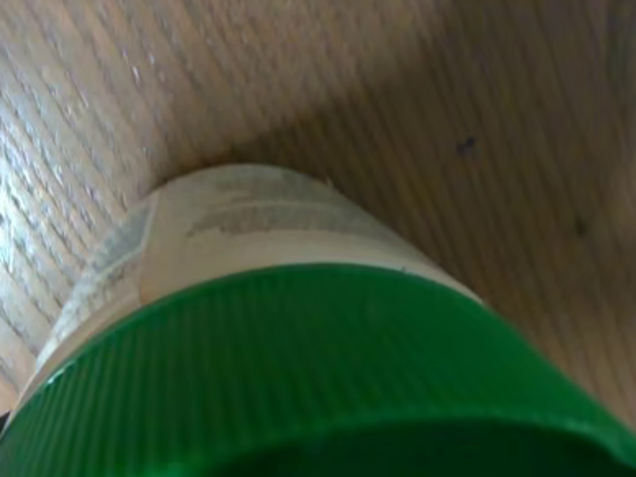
Along the viewing direction, how far away is the spot at (225,166)?
[A] 7.4 inches
[B] 4.2 inches

[B]

What's the distance from my viewpoint to the spot at (608,161)?
[A] 3.1 inches
[B] 5.1 inches
[C] 8.5 inches

[B]

Checking: how far is the spot at (253,2) from my camera right now?
[A] 11.6 inches
[B] 6.8 inches
[C] 2.3 inches
[D] 3.9 inches

[D]

Estimate the real-world distance between the spot at (225,166) and the spot at (182,384).
[A] 18.8 inches
[B] 5.0 inches
[C] 2.6 inches
[D] 9.7 inches

[C]

What's the distance to the spot at (182,384) from the camera position?
[A] 0.8 inches
[B] 1.2 inches
[C] 0.5 inches
[D] 1.9 inches

[D]

